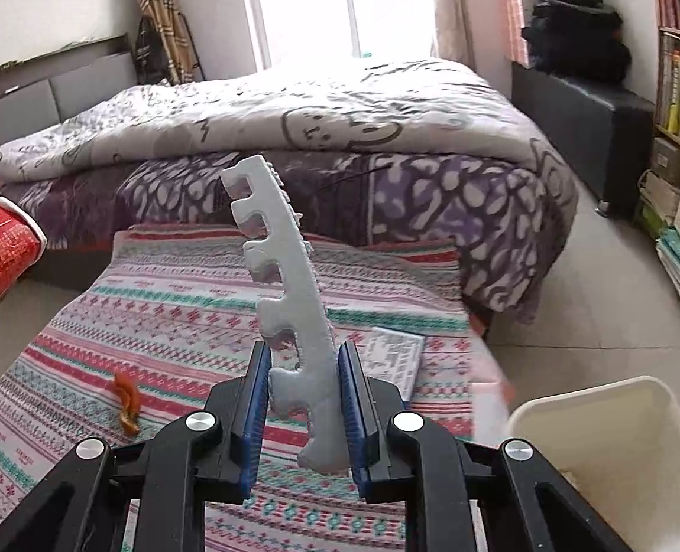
Q1. Tell me how much more distant the point at (236,257) is than the small orange curled scrap at pixel (127,401). Use centimetres. Round it.
A1. 20

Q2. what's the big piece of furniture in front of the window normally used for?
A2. It's a bed, so it's normally used for sleeping.

Q3. Tell me how far into the scene the flat white printed box at pixel (393,351) sits, measured from the camera. Use centimetres. Round it.
A3. 34

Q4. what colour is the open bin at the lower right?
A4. The bin is cream.

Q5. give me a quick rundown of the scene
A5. It's a bedroom, with a gripper in the foreground holding a pale piece with a row of notches along one edge. Below it is a patterned striped cloth with a few small items on it, and an open bin sits to the right. A bed is behind, with a bright window at the back and shelves along the right side.

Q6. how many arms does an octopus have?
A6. eight

Q7. For the point at (441,377) and the cloth at pixel (189,316), which is farther from the camera?
A7. cloth at pixel (189,316)

